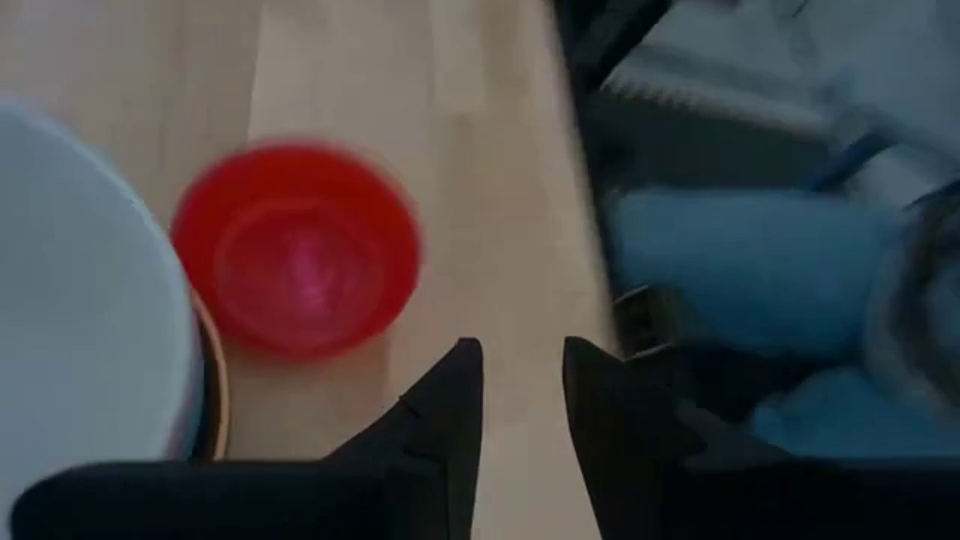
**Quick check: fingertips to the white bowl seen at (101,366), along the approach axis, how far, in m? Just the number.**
0.01

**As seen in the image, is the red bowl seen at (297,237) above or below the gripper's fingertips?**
above

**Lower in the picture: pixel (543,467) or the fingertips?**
pixel (543,467)

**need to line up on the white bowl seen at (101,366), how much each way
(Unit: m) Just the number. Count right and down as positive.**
-0.11, 0.01

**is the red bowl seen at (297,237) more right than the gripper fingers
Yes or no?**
no

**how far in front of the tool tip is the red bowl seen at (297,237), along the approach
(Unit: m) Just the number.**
0.19

